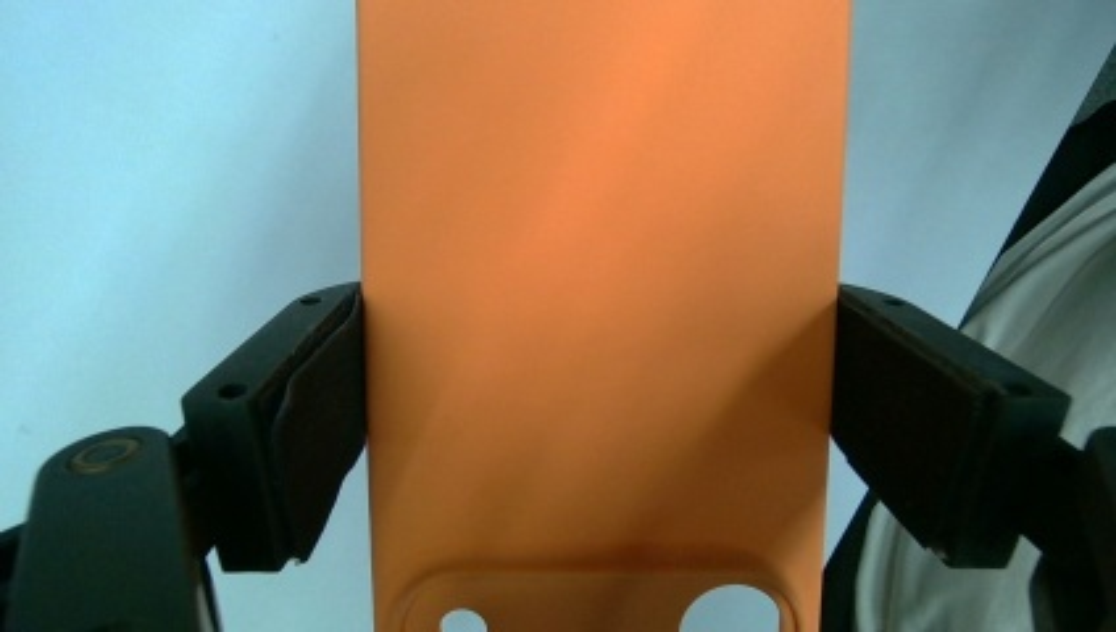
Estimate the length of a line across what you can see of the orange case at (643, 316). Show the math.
Real size ≈ 6.8 cm
Edges: (369, 316), (833, 316)
Apparent size = 833 - 369 = 464 px
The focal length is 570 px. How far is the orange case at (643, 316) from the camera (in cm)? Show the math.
Distance = focal length · real size / apparent size = 570 · 6.8 / 464 = 8.4 cm
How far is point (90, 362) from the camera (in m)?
0.19
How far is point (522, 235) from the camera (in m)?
0.08
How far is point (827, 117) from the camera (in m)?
0.08
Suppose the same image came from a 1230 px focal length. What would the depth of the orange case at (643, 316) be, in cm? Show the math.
Distance = focal length · real size / apparent size = 1230 · 6.8 / 464 = 18.0 cm
